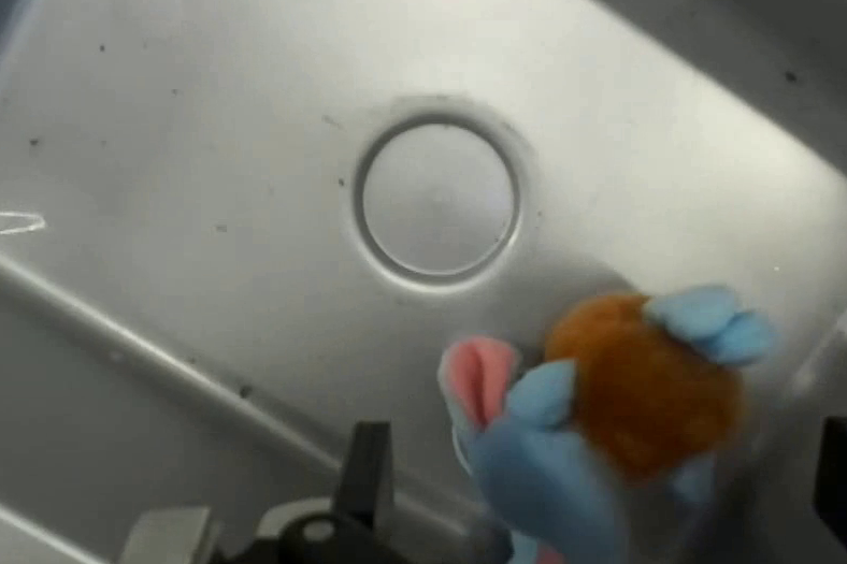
Work out how far the drain seen at (440,201) is from the plush toy seen at (617,418).
7.0 cm
Grasp planning: width of the drain?
3.9 cm
Give me the depth of the plush toy.
17.5 cm
